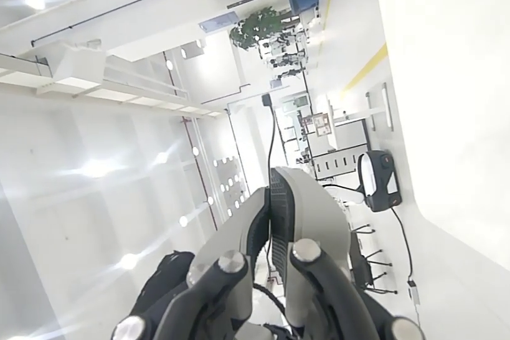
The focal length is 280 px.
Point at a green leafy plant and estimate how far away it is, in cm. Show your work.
Pixel: (261, 25)
Endpoints: (232, 41), (280, 14)
Apparent size = √((280 - 232)² + (41 - 14)²) = 55 px
Physical size ≈ 108.0 cm
Distance from the camera = focal length × physical size / apparent size = 280 × 108.0 / 55 = 549.8 cm
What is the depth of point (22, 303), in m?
3.911
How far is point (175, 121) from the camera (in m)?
7.498
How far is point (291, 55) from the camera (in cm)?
652.3
